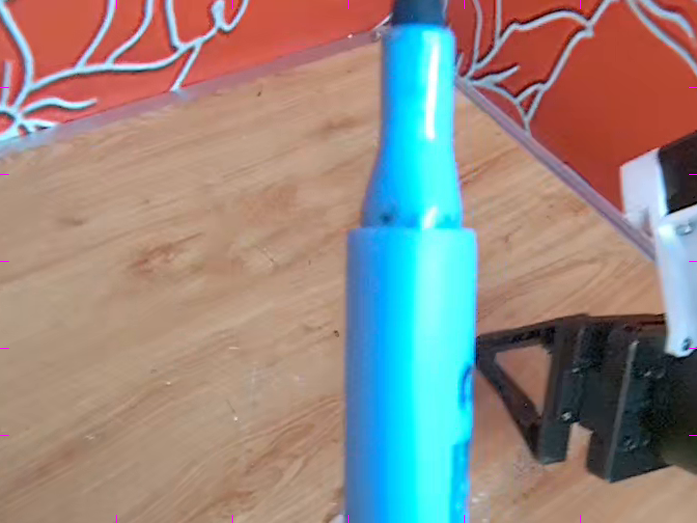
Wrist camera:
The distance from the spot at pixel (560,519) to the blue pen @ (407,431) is 40.8cm.
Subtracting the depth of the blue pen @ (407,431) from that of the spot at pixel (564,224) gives 55.3cm.
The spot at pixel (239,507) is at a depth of 41.4cm.
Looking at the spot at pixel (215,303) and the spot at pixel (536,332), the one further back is the spot at pixel (215,303).
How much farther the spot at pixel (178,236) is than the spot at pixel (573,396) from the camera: 25.2cm.
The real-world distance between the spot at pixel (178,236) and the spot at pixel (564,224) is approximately 33.1cm.
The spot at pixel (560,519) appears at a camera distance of 43.0cm.
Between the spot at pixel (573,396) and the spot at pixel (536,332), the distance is 3.4cm.
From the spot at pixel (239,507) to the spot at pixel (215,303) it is 15.3cm.
